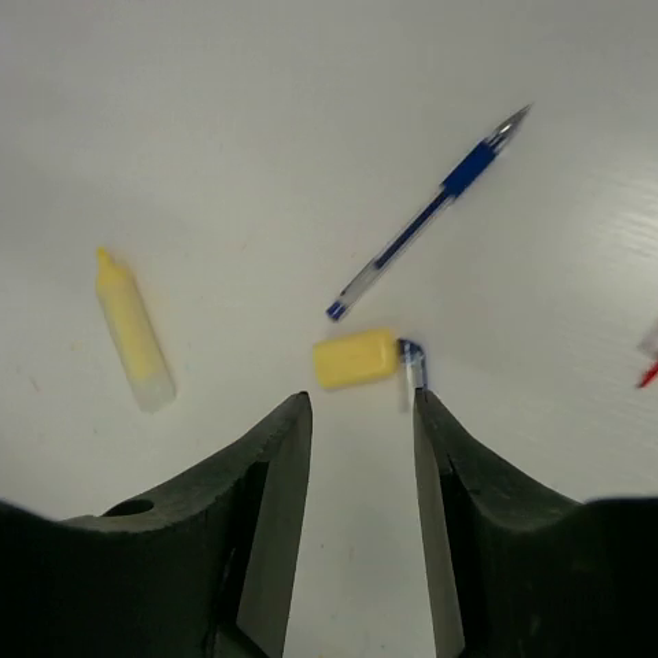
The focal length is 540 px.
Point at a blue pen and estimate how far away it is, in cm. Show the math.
Position in the image: (470, 167)
Edges: (330, 317), (530, 105)
Apparent size = √((530 - 330)² + (317 - 105)²) = 291 px
Real size ≈ 13.9 cm
Distance = focal length · real size / apparent size = 540 · 13.9 / 291 = 25.8 cm
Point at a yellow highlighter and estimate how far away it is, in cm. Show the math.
Position in the image: (121, 300)
Edges: (101, 248), (160, 407)
Apparent size = √((160 - 101)² + (407 - 248)²) = 170 px
Real size ≈ 10.3 cm
Distance = focal length · real size / apparent size = 540 · 10.3 / 170 = 32.7 cm
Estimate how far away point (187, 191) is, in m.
0.309
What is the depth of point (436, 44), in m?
0.265
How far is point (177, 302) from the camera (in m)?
0.310
